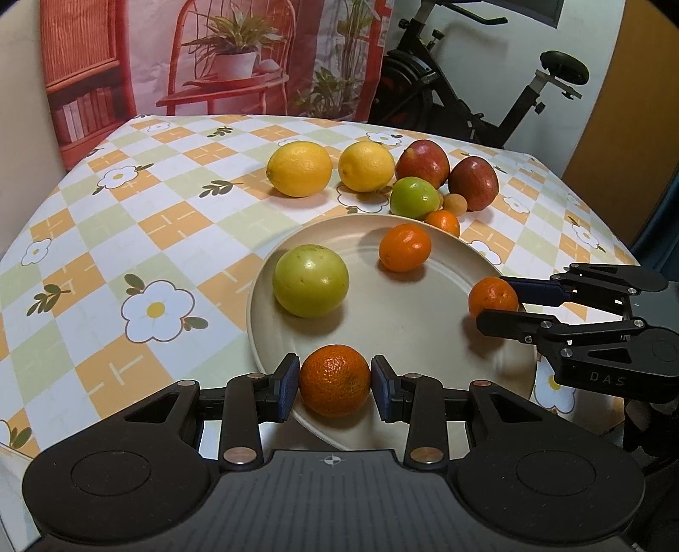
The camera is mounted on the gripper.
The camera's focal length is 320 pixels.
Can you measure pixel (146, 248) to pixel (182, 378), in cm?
Between pixel (146, 248) and pixel (182, 378), the distance is 12.9 cm.
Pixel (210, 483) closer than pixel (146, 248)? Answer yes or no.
Yes
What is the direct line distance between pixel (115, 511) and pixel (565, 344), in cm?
The direct distance between pixel (115, 511) and pixel (565, 344) works out to 19.5 cm.
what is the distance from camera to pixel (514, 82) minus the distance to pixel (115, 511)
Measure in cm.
The extra depth of pixel (514, 82) over pixel (115, 511) is 101.4 cm.
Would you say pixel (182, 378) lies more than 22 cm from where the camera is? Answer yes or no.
No
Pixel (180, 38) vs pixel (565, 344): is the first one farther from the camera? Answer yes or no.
Yes
